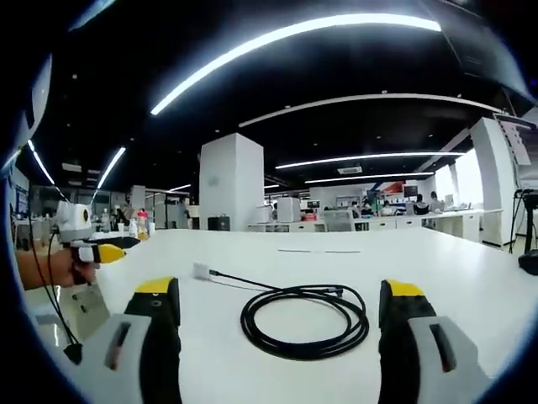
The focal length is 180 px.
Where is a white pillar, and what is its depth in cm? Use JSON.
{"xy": [230, 159], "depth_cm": 333.8}
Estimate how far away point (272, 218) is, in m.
3.292
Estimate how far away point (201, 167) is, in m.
3.671
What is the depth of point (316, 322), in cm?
17.8
